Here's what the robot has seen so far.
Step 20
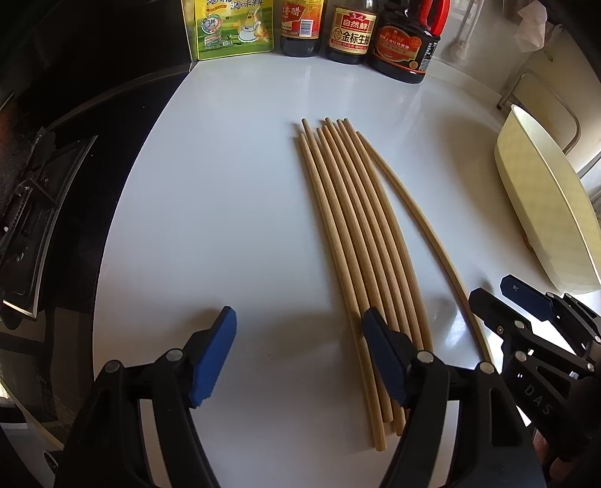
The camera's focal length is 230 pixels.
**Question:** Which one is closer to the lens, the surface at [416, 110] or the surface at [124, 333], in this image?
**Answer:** surface at [124, 333]

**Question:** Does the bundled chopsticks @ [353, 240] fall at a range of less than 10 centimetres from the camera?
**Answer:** No.

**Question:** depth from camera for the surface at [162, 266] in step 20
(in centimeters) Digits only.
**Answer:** 13.2

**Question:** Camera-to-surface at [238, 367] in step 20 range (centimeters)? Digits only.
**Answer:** 11.4

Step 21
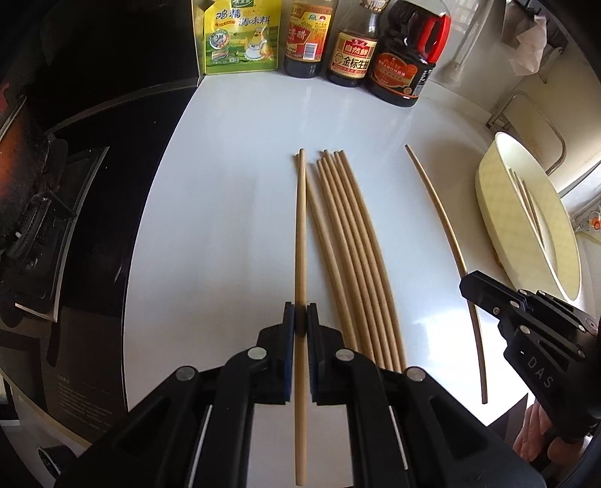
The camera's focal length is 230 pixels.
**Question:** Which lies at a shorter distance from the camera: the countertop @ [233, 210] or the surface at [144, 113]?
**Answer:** countertop @ [233, 210]

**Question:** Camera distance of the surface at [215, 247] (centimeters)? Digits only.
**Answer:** 18.2

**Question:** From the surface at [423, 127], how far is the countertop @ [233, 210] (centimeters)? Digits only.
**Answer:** 32.8

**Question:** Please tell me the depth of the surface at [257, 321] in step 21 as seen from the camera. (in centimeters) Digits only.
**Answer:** 16.5

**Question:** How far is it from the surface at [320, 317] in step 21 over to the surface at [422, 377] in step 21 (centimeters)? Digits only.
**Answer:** 11.3

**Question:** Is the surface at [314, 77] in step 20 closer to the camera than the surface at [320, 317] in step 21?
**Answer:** No.

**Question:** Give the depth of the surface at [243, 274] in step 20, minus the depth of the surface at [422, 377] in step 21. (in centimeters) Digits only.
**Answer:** 7.2

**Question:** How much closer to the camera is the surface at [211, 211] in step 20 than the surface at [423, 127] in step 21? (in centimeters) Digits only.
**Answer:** 14.9

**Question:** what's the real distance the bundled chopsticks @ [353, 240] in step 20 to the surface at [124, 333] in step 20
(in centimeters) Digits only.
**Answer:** 16.6

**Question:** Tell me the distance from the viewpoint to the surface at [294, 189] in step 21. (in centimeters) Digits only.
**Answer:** 21.2

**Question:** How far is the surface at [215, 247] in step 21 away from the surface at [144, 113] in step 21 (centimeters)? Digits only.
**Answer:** 26.6

